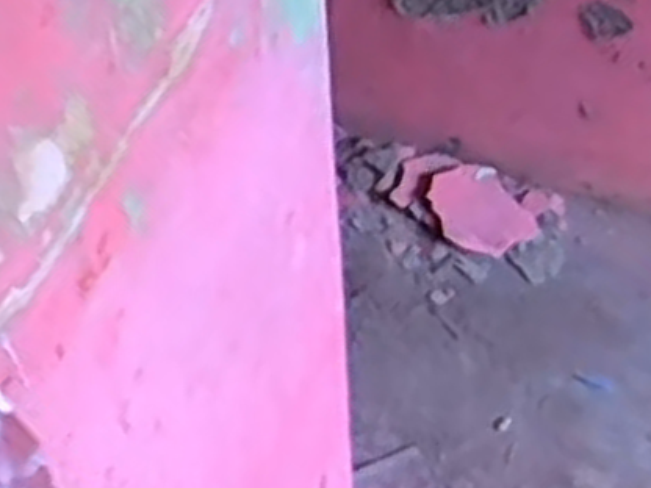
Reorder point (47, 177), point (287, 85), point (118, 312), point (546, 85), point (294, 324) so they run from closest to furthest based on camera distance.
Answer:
1. point (47, 177)
2. point (118, 312)
3. point (287, 85)
4. point (294, 324)
5. point (546, 85)

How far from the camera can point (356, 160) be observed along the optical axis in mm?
2029

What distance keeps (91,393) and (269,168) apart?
25.5 centimetres

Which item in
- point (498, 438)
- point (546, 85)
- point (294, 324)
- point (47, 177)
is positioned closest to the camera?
point (47, 177)

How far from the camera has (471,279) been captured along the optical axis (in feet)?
6.281

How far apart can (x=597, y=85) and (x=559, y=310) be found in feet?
1.158

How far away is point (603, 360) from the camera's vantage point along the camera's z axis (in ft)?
6.013

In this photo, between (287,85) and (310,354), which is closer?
(287,85)

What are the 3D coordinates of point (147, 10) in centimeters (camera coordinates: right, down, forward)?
(-9.5, -12.6, 67.5)

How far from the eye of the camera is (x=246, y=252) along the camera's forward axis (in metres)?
0.913

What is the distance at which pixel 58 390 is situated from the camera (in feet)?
2.257

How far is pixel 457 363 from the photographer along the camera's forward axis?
5.946ft

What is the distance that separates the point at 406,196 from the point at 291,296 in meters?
0.952

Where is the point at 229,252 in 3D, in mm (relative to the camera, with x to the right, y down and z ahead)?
(-68, 6, 882)

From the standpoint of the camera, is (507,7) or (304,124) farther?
(507,7)

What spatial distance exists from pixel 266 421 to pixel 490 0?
933 millimetres

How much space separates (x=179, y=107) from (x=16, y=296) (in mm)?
175

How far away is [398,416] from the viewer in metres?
1.742

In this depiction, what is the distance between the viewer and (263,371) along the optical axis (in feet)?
3.404

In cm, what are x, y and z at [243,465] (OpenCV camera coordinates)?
(-6.9, 18.9, 104.5)

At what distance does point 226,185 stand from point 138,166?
0.140 metres

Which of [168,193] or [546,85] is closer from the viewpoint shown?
[168,193]

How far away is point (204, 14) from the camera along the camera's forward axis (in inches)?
29.25
